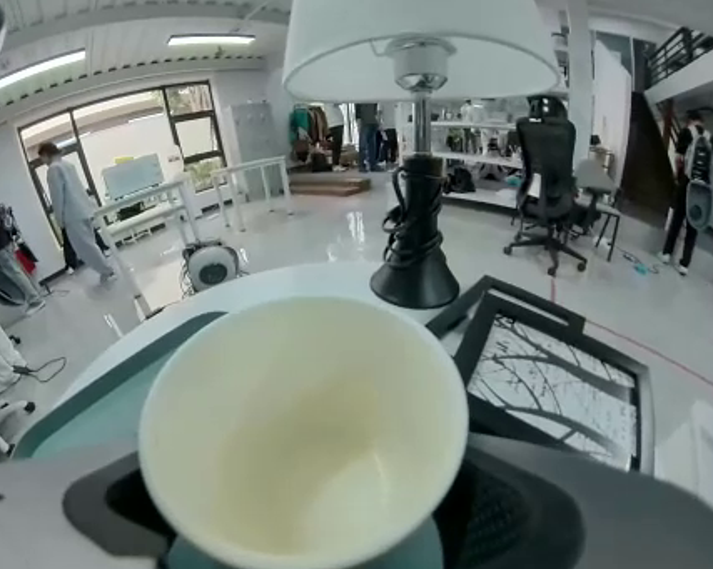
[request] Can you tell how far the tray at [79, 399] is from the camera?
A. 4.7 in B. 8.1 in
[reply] A. 4.7 in
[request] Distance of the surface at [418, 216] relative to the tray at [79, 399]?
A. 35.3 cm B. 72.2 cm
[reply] A. 35.3 cm
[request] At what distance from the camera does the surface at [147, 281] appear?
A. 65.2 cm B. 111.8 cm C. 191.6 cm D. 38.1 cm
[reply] C. 191.6 cm
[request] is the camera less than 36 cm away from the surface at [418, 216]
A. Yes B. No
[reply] A. Yes
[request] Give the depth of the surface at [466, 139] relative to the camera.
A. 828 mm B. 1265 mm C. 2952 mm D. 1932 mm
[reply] C. 2952 mm
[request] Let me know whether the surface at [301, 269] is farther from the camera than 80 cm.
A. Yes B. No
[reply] B. No
